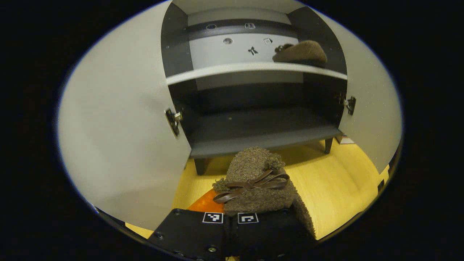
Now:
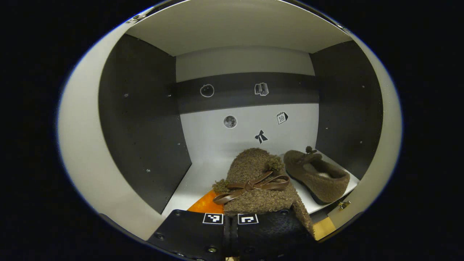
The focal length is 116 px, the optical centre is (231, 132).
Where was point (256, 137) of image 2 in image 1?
[249, 51]
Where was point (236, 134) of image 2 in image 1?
[233, 49]
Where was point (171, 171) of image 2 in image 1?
[181, 63]
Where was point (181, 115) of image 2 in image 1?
[190, 41]
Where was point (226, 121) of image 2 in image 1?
[225, 41]
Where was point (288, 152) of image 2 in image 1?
[274, 57]
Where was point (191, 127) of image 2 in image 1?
[197, 47]
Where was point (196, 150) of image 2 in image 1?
[200, 64]
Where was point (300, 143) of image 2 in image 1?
hidden
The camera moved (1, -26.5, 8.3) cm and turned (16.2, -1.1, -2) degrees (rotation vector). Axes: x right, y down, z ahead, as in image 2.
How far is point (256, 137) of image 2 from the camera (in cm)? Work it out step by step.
In image 1: (249, 51)
Lens distortion: too large to triangulate
Depth by eye ≈ 36.4 cm
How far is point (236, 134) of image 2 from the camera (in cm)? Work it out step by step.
In image 1: (233, 49)
Lens distortion: too large to triangulate
Depth by eye ≈ 35.9 cm
